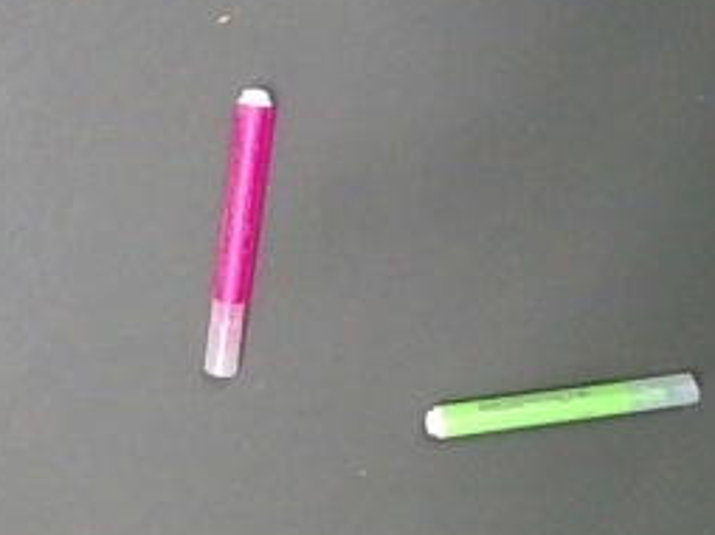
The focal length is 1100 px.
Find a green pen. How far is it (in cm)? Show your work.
Pixel: (662, 392)
Edge pixels: (425, 424), (696, 387)
Size in the image = √((696 − 425)² + (424 − 387)²) = 274 px
Physical size ≈ 13.5 cm
Distance = focal length × physical size ÷ size in the image = 1100 × 13.5 ÷ 274 = 54.2 cm
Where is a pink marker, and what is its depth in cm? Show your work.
Pixel: (249, 156)
Edge pixels: (221, 377), (257, 89)
Size in the image = √((257 − 221)² + (377 − 89)²) = 290 px
Physical size ≈ 13.6 cm
Distance = focal length × physical size ÷ size in the image = 1100 × 13.6 ÷ 290 = 51.6 cm
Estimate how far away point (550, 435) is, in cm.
54.2
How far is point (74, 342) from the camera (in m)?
0.518
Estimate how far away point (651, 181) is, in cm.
52.1
